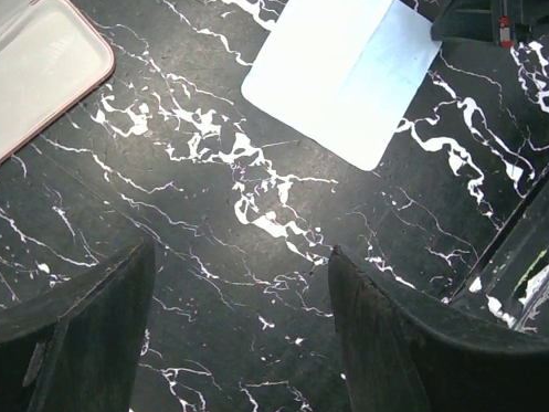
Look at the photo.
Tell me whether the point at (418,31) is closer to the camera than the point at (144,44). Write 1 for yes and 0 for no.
0
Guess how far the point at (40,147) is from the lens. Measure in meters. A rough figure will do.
Approximately 0.31 meters
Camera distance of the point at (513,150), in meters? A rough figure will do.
Approximately 0.41 meters
